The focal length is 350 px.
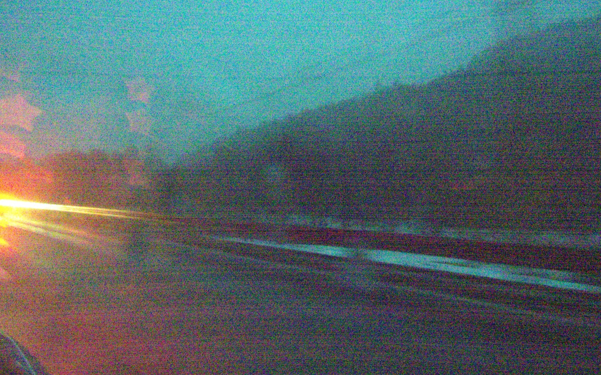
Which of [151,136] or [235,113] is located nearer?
[235,113]

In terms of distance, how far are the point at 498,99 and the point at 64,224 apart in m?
17.7

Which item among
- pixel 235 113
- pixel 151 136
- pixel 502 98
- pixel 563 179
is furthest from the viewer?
pixel 563 179

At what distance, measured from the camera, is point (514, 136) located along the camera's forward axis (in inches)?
379

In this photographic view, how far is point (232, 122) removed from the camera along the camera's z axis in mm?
2590

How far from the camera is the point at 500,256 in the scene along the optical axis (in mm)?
54390

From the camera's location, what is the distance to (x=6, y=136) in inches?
135

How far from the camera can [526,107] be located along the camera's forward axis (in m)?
9.20

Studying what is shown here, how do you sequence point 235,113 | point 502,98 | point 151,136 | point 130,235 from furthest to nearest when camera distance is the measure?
point 130,235
point 502,98
point 151,136
point 235,113

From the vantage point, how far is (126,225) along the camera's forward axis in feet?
47.9

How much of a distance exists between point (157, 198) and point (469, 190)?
63.3 metres

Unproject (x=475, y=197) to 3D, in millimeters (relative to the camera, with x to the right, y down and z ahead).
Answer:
(28131, 1477, 55941)

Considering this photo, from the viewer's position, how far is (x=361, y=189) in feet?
252

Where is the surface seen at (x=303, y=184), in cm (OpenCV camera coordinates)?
(46, -43, 5930)

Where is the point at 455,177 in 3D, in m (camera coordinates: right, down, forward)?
(31.36, -1.89, 70.51)

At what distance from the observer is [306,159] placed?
5760 centimetres

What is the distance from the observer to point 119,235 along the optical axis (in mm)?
11229

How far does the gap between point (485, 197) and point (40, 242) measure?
5537cm

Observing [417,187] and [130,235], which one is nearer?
[130,235]

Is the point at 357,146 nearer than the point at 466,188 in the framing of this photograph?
No

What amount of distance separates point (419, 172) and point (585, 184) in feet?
100

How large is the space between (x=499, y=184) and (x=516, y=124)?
4946 centimetres

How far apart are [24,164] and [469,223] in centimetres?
6490
